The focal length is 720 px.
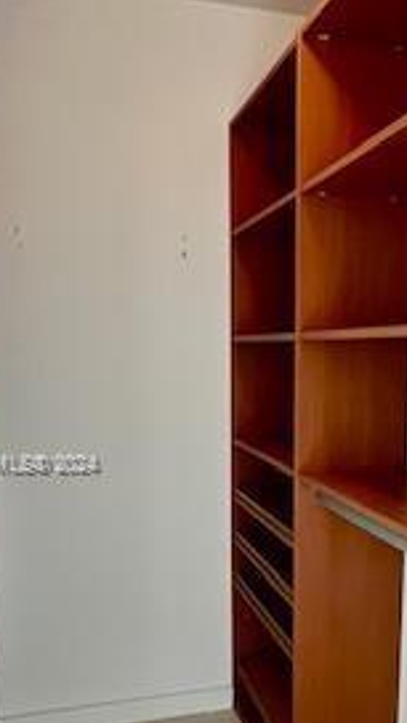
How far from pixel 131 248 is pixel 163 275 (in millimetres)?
138

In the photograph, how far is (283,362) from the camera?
2.67m

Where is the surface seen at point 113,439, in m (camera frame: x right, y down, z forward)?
(-0.31, 0.29, 2.59)

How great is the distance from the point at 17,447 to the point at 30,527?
283 mm

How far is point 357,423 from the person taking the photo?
75.3 inches

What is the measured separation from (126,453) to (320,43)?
1.43 metres

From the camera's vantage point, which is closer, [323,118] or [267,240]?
[323,118]

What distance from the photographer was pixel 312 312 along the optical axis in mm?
1872

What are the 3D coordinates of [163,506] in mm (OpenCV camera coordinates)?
(-141, 545, 2624)

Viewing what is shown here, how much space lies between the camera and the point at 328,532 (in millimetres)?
1903

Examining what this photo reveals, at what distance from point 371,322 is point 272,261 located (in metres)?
0.84

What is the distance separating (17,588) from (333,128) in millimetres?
1800

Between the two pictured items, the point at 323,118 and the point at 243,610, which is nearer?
the point at 323,118

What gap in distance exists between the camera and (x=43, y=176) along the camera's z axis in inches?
99.8

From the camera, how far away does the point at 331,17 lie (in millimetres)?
1791

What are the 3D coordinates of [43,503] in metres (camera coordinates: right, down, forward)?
(-0.55, 0.51, 2.55)

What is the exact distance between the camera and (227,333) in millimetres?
2664

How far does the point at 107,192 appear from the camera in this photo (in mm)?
2580

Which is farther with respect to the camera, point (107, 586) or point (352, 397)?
point (107, 586)

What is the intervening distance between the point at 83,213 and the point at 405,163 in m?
1.28

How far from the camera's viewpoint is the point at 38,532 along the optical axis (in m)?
2.53
